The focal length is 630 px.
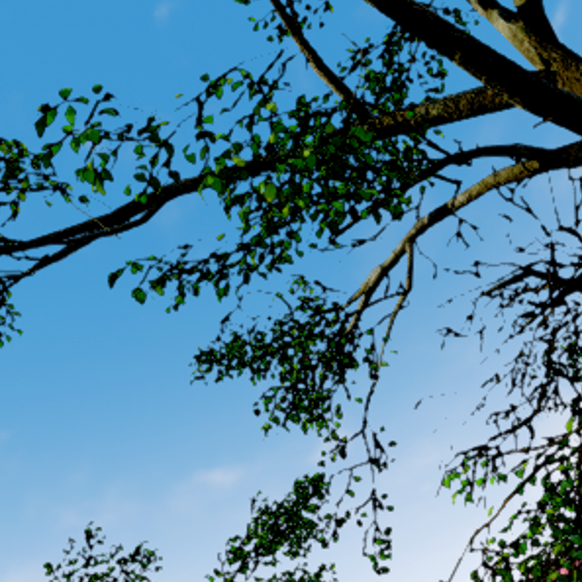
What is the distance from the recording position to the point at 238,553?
17544 millimetres

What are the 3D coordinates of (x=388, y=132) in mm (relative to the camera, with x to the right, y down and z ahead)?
(1186, -1778, 7788)

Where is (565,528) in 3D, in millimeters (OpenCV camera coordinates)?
(2485, 2155, 5261)

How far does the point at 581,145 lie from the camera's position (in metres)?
7.01

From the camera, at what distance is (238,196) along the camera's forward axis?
576 centimetres

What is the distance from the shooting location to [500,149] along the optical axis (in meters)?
7.40

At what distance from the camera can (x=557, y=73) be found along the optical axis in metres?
6.51

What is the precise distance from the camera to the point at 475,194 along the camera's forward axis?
27.7 feet

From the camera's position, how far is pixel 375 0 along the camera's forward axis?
13.7 feet

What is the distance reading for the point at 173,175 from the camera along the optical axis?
5783 mm

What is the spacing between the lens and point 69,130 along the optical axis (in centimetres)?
477
